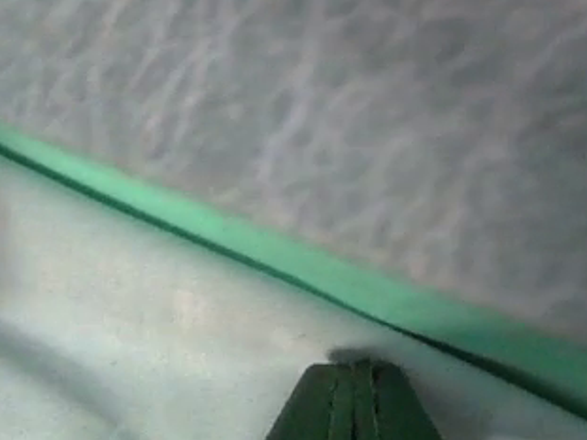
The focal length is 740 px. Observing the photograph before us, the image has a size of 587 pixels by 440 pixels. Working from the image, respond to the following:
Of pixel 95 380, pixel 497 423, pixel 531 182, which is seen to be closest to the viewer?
pixel 531 182

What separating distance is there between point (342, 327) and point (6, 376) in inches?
2.19

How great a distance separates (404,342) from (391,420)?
26 mm

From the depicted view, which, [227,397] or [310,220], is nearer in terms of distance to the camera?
[310,220]

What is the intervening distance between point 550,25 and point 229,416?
0.090 meters

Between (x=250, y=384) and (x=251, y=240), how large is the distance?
0.021 m

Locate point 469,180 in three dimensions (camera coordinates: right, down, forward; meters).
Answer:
(0.007, -0.002, 0.030)

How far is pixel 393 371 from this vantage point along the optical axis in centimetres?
9.0

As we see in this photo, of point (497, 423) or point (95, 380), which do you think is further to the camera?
point (95, 380)

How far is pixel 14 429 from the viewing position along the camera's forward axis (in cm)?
12.0

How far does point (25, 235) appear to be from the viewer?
12.4cm

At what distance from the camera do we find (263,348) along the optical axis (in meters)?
0.110

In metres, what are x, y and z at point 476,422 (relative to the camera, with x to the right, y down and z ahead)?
(0.024, 0.026, 0.099)

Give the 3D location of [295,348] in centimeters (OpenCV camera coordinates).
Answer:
(0.0, 1.8, 10.8)

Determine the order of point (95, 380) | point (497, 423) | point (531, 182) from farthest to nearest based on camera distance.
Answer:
point (95, 380), point (497, 423), point (531, 182)

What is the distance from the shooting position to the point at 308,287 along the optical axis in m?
0.110

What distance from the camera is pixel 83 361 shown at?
0.390 feet

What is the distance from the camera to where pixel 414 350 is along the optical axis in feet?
0.336

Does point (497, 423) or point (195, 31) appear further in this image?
point (497, 423)

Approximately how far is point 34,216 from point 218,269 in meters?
0.034

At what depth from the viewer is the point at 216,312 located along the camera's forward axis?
112mm

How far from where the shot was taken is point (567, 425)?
9.4 cm

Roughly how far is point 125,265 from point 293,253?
0.088 ft
